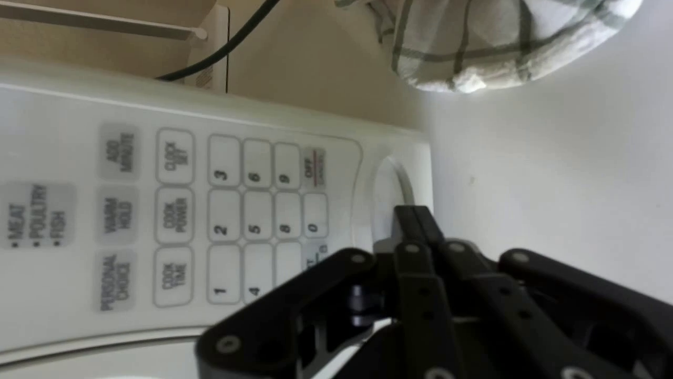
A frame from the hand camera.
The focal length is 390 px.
Let me know the length of the bottom button located at (174, 280).
=> 1.8 cm
